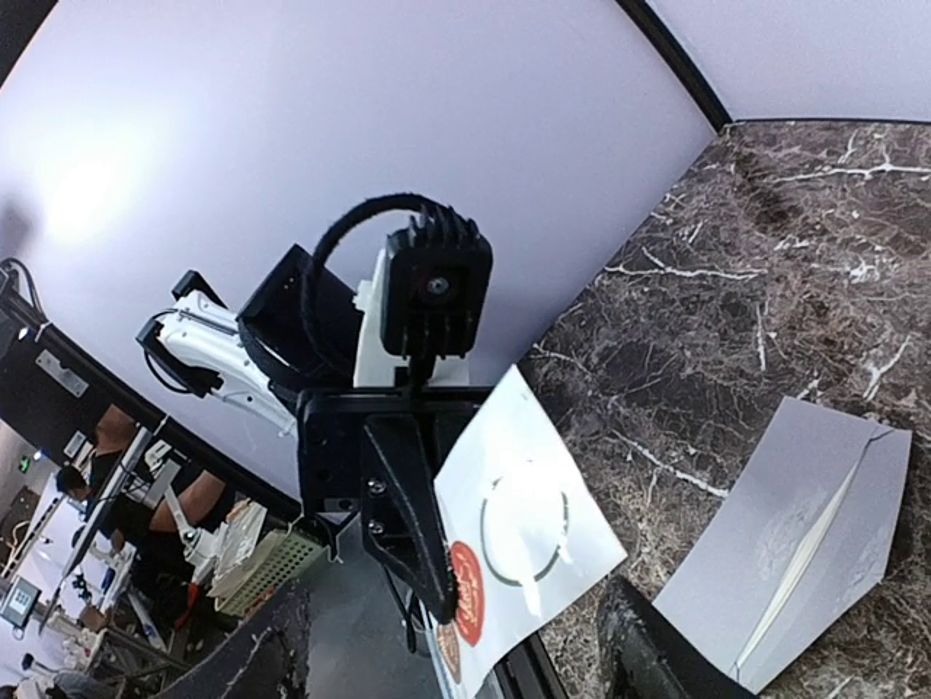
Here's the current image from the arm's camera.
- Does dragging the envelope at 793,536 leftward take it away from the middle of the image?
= no
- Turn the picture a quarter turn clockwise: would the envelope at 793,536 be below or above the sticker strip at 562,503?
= below
